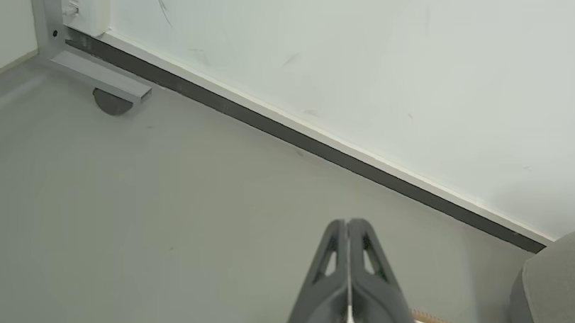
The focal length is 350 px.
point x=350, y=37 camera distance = 67.8 centimeters
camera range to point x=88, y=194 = 59.0 centimeters
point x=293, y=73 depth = 75.3 centimeters
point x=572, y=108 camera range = 62.8 centimeters
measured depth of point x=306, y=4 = 66.7 centimeters
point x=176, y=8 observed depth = 73.8 centimeters
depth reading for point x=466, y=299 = 67.1 centimeters
